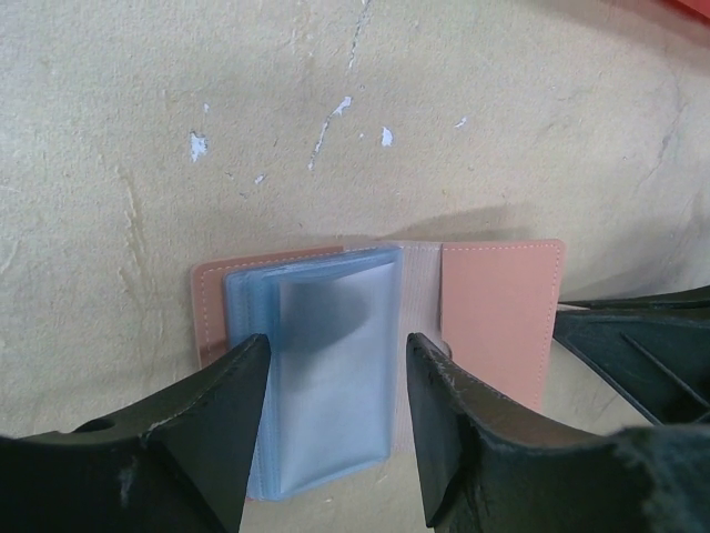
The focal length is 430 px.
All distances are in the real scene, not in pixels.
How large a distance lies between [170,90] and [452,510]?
0.448 feet

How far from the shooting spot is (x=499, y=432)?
0.065 m

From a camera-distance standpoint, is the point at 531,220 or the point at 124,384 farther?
the point at 531,220

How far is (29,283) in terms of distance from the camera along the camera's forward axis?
12.9 cm

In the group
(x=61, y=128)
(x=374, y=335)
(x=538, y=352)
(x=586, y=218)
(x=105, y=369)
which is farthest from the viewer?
(x=586, y=218)

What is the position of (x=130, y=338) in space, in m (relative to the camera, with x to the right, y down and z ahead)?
(-0.079, 0.023, 0.146)

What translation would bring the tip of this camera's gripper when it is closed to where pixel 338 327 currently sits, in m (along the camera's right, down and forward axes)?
(0.000, -0.004, 0.014)

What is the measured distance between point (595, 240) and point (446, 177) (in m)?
0.114

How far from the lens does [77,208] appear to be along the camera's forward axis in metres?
0.130

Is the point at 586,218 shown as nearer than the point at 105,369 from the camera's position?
No

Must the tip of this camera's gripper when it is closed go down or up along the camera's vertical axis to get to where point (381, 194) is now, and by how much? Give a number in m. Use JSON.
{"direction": "up", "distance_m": 0.055}

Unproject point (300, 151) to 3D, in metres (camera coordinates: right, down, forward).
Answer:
(-0.022, -0.043, 0.156)

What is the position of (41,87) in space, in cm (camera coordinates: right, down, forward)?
(-8.9, -5.1, 11.9)

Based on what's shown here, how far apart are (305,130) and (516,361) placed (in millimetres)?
138

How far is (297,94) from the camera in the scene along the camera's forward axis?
150 mm

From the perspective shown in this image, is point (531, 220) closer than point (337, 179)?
No

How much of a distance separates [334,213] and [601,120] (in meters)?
0.155

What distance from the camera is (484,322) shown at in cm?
19.4

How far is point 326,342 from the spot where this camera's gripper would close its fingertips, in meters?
0.015

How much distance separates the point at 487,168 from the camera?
19.6 cm

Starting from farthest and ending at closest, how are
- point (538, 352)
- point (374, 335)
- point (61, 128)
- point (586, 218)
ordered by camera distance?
point (586, 218) → point (538, 352) → point (374, 335) → point (61, 128)

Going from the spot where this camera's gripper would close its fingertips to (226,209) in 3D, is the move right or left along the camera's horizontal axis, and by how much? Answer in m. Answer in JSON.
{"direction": "left", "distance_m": 0.038}

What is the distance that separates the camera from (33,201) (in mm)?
124

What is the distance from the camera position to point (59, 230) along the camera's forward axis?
0.424 ft

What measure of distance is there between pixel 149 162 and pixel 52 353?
6.9 centimetres

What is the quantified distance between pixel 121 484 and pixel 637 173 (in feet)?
0.925

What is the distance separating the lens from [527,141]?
20.2 centimetres
